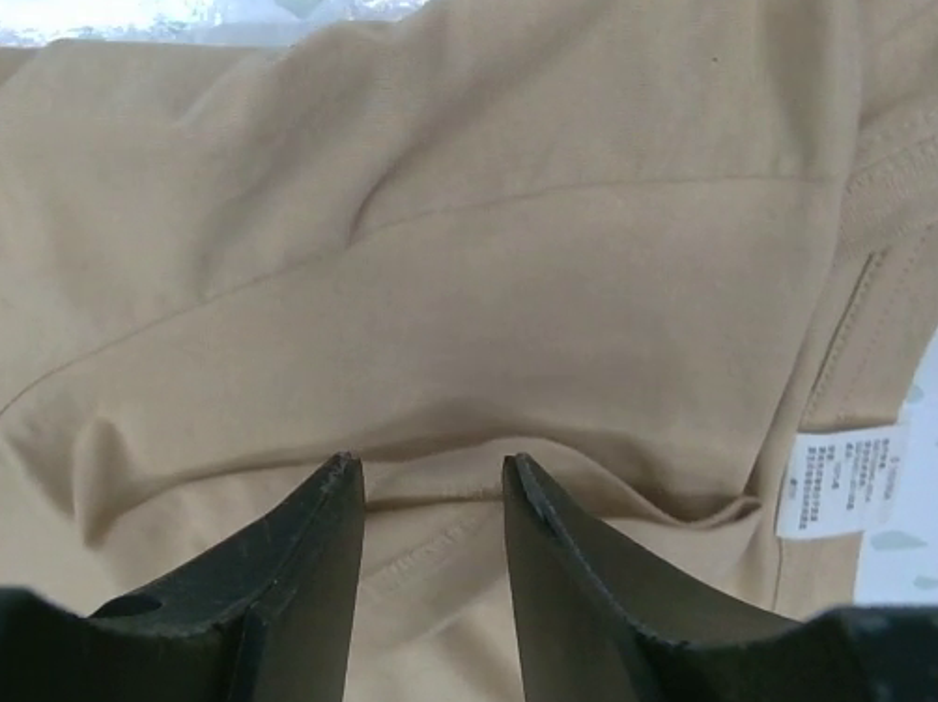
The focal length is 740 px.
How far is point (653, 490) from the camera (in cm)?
19.3
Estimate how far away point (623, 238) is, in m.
0.172
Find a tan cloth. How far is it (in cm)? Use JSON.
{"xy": [632, 217], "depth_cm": 16.9}
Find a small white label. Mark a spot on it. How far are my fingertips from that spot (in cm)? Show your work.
Where the fingertips would meet: pixel (430, 471), depth ≈ 14.9 cm
Small white label: pixel (843, 475), depth ≈ 19.3 cm
Ahead = object depth - fingertip depth = 19.3 - 14.9 = 4.4 cm
Right of the fingertips ≈ 10.9 cm
Down from the fingertips ≈ 0.7 cm
Distance = √(ahead² + right² + down²) = √(4.4² + 10.9² + 0.7²) = 11.8 cm
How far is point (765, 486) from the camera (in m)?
0.196
